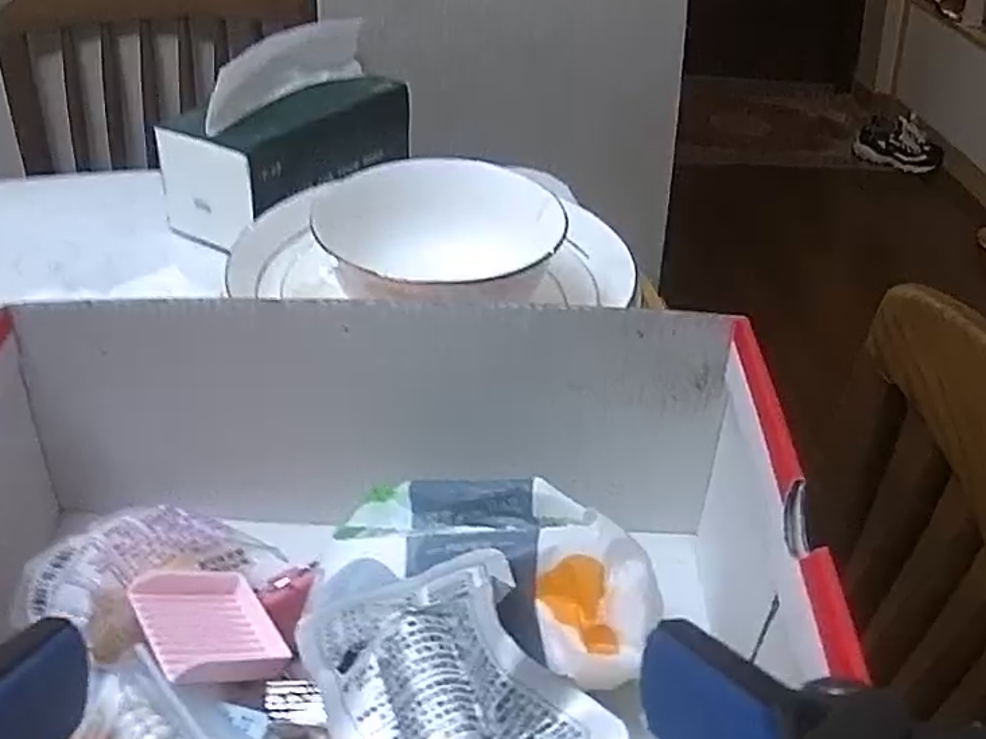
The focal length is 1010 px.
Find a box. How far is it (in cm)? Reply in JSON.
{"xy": [319, 132], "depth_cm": 59.0}
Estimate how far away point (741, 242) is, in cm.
213.7
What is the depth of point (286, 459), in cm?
39.7
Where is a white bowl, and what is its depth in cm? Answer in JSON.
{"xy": [469, 229], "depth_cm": 47.7}
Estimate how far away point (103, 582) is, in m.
0.32
